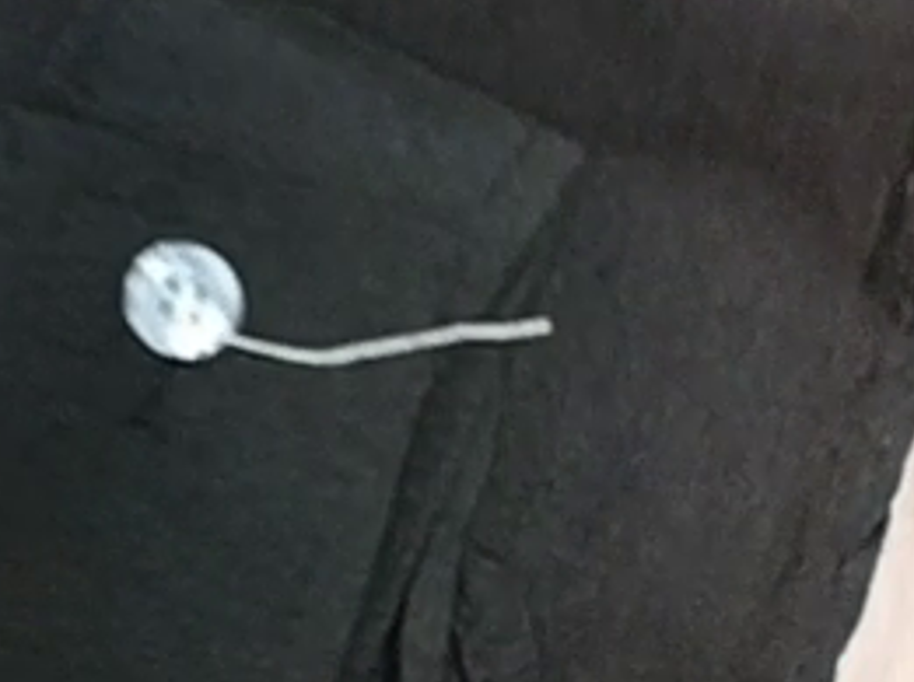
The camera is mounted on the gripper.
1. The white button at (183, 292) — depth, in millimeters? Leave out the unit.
122
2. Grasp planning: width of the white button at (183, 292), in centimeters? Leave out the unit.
1.3
